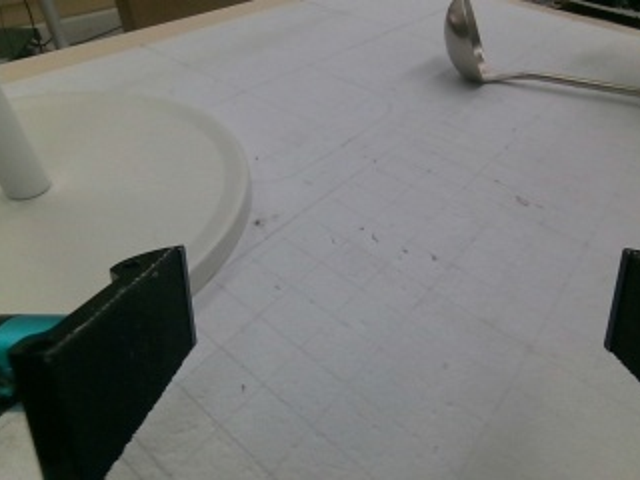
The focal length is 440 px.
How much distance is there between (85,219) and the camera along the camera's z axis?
20.9 centimetres

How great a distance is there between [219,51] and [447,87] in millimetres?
200

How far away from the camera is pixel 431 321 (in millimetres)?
179

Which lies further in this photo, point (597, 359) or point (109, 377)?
point (597, 359)

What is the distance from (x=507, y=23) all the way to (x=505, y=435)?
1.560 ft

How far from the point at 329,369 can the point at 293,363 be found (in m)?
0.014

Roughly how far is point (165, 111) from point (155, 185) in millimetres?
77

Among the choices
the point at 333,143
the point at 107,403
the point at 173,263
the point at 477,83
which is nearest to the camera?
the point at 107,403

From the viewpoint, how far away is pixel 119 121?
10.73 inches

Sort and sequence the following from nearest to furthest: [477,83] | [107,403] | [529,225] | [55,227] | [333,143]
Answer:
[107,403] → [55,227] → [529,225] → [333,143] → [477,83]

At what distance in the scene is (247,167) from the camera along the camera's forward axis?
0.243 m

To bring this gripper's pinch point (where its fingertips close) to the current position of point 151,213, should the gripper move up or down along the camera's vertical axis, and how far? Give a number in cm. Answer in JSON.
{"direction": "up", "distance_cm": 2.0}

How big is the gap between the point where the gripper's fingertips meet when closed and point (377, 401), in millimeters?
65

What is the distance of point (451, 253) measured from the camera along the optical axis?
0.683ft

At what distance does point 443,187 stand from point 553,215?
62 millimetres

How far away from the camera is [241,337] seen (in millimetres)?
173

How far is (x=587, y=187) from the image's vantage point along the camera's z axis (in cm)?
25.0

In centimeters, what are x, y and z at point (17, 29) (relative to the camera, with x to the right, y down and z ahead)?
(-133.8, -93.8, 203.6)

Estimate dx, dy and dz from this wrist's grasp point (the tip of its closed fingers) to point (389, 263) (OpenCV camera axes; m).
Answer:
(0.014, 0.003, 0.091)

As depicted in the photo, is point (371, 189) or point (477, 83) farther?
point (477, 83)

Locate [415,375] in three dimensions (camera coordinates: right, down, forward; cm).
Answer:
(3.6, 5.1, 16.1)

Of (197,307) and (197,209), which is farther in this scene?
(197,209)

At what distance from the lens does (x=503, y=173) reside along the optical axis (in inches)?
10.20

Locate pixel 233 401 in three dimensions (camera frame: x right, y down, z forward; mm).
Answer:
(-30, 56, 154)

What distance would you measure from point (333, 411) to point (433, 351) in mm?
47

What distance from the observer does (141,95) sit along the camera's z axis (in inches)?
11.66

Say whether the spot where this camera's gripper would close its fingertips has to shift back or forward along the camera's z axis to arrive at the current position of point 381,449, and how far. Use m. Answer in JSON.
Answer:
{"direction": "forward", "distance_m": 0.029}
